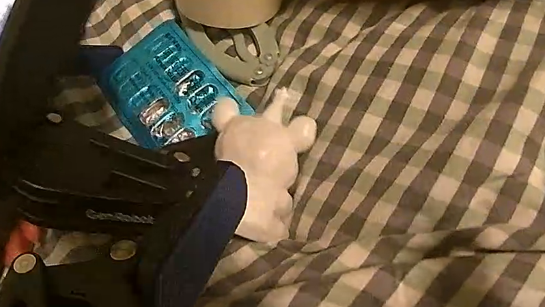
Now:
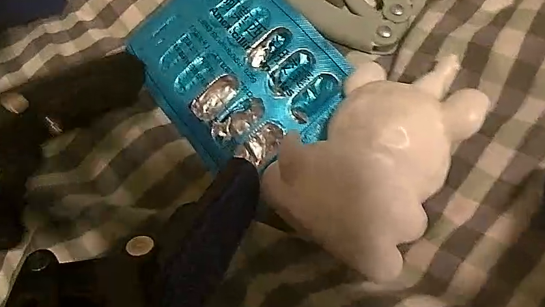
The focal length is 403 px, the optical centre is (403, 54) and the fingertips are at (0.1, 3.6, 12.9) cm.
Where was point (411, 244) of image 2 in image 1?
[286, 216]
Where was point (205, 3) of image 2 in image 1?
[151, 53]
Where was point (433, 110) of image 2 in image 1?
[279, 130]
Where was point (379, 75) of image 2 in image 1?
[238, 112]
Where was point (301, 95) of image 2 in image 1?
[208, 112]
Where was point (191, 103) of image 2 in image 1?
[139, 114]
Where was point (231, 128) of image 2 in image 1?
[163, 131]
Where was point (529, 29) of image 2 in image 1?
[345, 67]
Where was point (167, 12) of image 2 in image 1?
[125, 58]
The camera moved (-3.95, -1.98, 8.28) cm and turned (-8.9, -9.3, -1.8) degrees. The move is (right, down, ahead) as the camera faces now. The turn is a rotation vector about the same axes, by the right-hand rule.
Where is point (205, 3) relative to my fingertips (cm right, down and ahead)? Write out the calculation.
Match in image 1: (151, 53)
Lens distortion: too large to triangulate
Depth by eye ~ 15.5 cm
Right of the camera ~ -8.4 cm
Down from the camera ~ -2.1 cm
Offset = (right, down, depth) - fingertips = (-8.4, -2.1, 15.5) - (0.1, 3.6, 12.9) = (-8.5, -5.7, 2.6) cm
Would closing now pinch that exact spot? no
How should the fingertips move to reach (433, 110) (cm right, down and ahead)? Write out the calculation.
Match in image 1: (279, 130)
Lens distortion: too large to triangulate
Depth by eye ~ 12.0 cm
Right of the camera = (x - centre x) * depth / focal length = (433 - 403) * 12.0 / 403 = 0.9 cm
Down from the camera = (y - centre y) * depth / focal length = (110 - 54) * 12.0 / 403 = 1.7 cm
Offset = (right, down, depth) - fingertips = (0.9, 1.7, 12.0) - (0.1, 3.6, 12.9) = (0.8, -1.9, -0.9) cm
Would closing now pinch that exact spot? no
